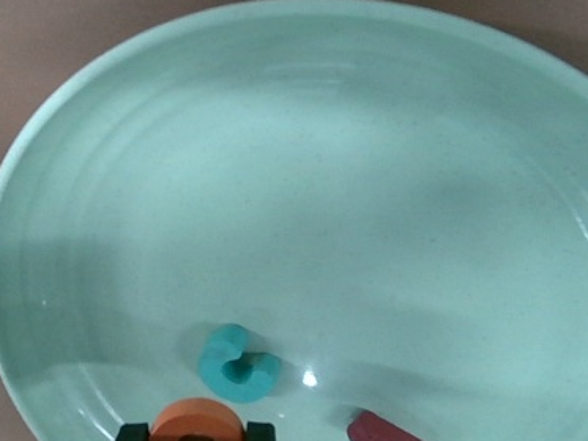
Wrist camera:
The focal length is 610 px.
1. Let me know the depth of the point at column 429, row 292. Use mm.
About 173 mm.
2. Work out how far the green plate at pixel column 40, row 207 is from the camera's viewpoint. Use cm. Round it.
About 17 cm.
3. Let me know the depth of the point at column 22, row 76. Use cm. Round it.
About 17 cm.
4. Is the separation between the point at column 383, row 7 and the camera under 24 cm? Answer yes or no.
Yes.
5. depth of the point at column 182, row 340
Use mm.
About 196 mm.
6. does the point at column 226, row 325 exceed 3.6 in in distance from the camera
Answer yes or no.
Yes.
